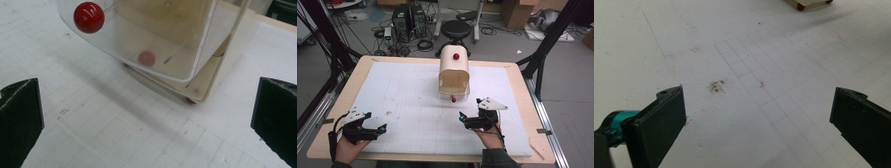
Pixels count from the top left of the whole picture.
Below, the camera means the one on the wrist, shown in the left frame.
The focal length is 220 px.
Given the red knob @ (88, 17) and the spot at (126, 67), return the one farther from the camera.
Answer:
spot at (126, 67)
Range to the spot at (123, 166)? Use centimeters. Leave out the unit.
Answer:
19.5
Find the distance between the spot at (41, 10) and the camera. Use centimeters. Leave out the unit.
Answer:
36.4
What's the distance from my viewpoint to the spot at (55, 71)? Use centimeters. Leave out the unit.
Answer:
26.5
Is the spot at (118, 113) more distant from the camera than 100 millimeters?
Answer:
Yes
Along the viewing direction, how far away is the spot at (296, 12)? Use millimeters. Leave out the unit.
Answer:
921
